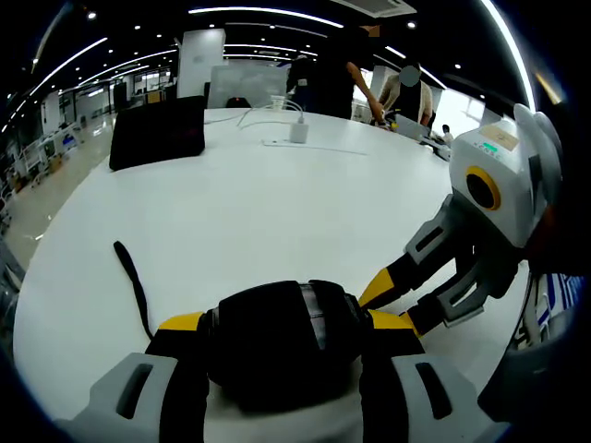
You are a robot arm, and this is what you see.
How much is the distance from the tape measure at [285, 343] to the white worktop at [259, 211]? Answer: 0.197 m
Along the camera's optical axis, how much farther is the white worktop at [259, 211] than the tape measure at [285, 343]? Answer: 0.182 m
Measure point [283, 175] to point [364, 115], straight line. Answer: 6.083 m
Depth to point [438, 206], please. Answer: 0.369 m
